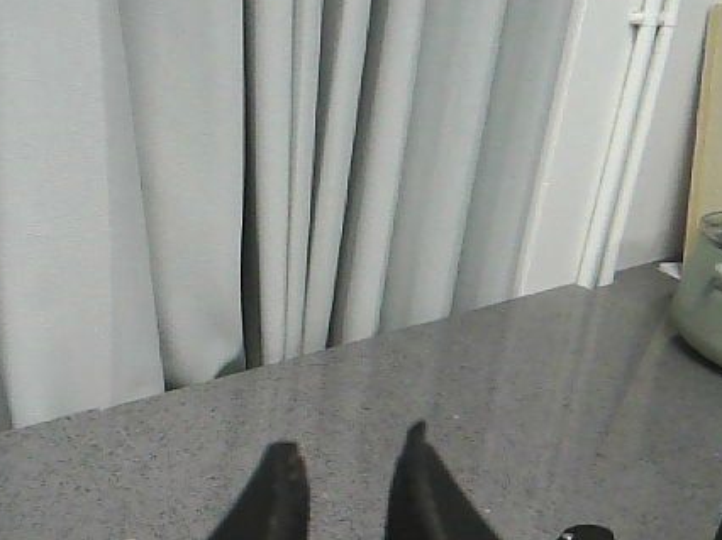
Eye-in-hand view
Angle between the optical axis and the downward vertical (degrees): 69°
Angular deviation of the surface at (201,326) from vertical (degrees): 2°
